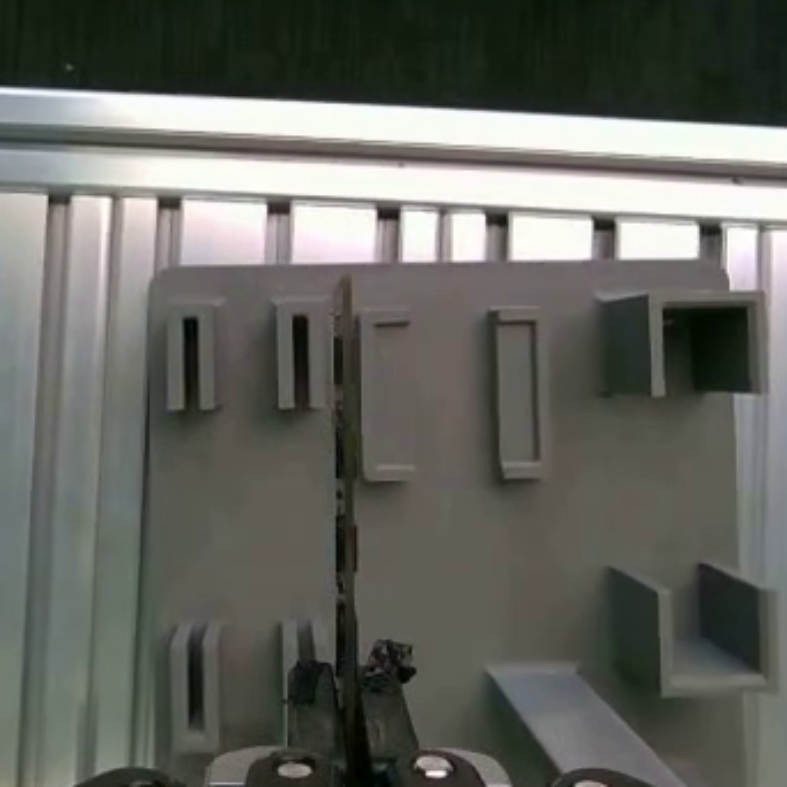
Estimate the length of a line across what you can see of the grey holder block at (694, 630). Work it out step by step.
Physical span ≈ 5.0 cm
Edge pixels: (613, 630), (774, 630)
Apparent span = 774 - 613 = 161 px
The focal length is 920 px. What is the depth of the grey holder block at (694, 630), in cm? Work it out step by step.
Depth = focal length · physical span / apparent span = 920 · 5.0 / 161 = 28.6 cm
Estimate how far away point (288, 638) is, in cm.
30.6
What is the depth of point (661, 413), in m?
0.323
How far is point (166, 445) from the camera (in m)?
0.319
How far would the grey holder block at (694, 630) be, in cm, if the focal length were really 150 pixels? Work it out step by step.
Depth = focal length · physical span / apparent span = 150 · 5.0 / 161 = 4.7 cm
